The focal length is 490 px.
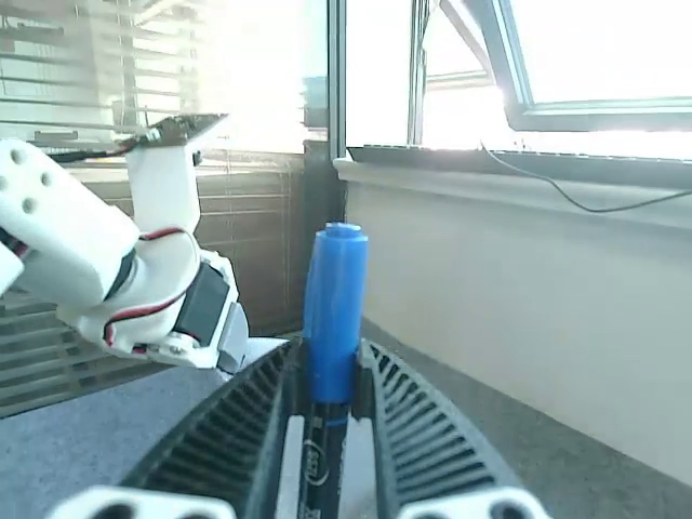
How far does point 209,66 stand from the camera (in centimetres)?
67.2

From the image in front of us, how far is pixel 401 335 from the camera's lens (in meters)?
0.755

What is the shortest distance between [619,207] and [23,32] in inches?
25.29

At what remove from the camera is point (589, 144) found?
2.893 feet

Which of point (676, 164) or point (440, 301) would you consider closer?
point (676, 164)

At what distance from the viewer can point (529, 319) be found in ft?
1.849

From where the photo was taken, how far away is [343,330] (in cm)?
12.1

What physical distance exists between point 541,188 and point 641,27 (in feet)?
1.506

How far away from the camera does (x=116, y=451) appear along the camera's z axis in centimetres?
49.7

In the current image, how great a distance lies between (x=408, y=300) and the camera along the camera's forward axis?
72.7 cm

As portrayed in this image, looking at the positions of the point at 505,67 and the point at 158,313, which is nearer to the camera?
the point at 158,313

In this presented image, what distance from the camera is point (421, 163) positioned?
0.599 m

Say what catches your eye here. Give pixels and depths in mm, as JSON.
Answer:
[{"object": "blue marker", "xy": [333, 315], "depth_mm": 120}]

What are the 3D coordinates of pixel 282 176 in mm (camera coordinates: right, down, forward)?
(-121, -131, 768)

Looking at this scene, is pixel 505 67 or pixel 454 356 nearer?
pixel 454 356

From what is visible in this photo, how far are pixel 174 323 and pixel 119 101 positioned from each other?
1.747 feet

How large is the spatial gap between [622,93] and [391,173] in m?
0.451

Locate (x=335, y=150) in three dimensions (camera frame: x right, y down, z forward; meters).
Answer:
(-0.038, -0.174, 0.778)
